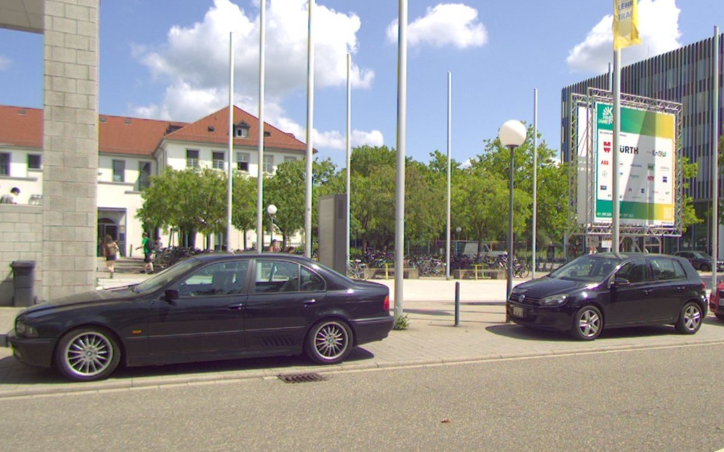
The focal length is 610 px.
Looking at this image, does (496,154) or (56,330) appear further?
(496,154)

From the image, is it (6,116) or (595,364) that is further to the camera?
(6,116)

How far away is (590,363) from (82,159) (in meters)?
7.58

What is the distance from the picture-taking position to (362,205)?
3686 cm

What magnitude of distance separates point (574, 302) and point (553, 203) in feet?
147

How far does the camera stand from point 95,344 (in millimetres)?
6902

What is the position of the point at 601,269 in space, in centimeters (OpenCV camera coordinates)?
(436, 76, 1074)

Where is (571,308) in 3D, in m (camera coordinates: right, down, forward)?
(3.60, 1.36, 10.16)

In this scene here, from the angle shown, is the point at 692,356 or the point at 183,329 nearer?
the point at 183,329

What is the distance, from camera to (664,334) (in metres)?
10.6

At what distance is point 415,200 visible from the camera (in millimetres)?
34178

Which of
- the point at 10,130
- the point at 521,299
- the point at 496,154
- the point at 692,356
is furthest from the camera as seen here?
the point at 10,130

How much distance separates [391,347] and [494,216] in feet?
90.2

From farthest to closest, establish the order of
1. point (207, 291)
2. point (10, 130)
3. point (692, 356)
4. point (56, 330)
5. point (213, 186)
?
point (10, 130) → point (213, 186) → point (692, 356) → point (207, 291) → point (56, 330)

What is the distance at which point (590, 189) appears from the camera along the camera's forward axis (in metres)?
15.3

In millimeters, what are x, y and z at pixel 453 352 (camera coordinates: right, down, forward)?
(1315, 1743, 8566)

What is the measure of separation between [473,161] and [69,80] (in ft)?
159

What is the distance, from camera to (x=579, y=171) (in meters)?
15.9

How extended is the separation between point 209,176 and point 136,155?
47541 millimetres

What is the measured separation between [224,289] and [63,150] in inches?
125

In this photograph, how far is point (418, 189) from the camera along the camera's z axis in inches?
1342

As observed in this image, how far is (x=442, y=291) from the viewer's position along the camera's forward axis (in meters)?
19.0

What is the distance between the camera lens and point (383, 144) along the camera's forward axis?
79.4 m
